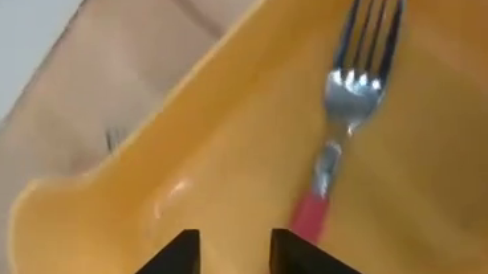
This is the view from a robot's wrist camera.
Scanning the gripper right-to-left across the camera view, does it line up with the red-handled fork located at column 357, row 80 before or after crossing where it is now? before
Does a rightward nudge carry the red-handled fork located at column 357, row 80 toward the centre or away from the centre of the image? away from the centre
